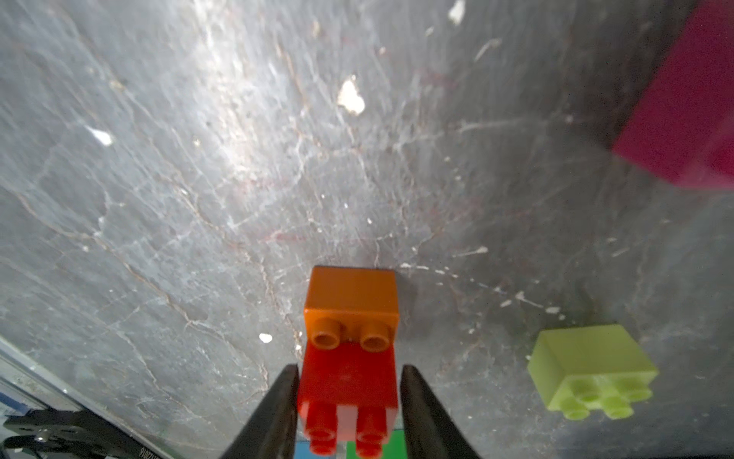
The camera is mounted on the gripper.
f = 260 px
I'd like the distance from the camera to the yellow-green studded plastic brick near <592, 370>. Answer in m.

0.101 m.

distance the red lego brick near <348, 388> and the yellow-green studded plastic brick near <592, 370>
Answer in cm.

9.8 cm.

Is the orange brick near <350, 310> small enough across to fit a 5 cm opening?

Yes.

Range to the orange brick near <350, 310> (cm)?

8.4 cm.

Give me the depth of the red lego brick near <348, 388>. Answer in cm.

8.1 cm.

